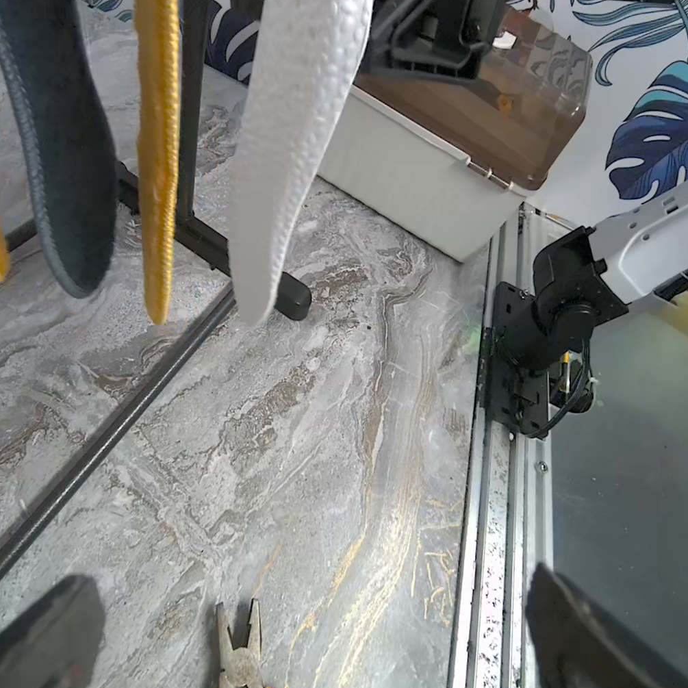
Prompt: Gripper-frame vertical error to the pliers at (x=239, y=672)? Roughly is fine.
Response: down by 23cm

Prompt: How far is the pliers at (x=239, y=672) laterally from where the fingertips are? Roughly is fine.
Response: left by 5cm

